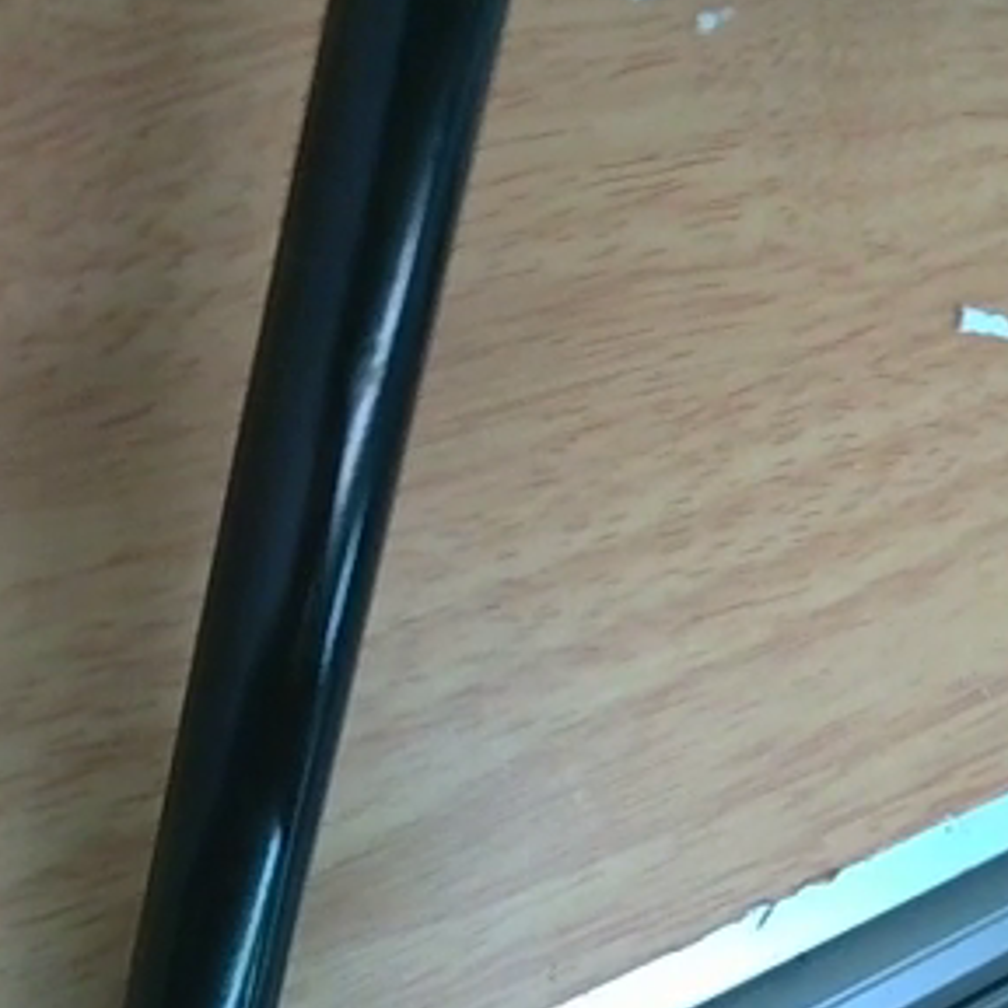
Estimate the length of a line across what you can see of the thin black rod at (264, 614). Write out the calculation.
Actual span ~ 1.2 cm
Edge pixels: (207, 602), (358, 634)
Span in pixels = sqrt((358 - 207)**2 + (634 - 602)**2) = 154 px
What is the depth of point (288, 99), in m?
0.12
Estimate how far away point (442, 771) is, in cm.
13.8
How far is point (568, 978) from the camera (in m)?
0.15
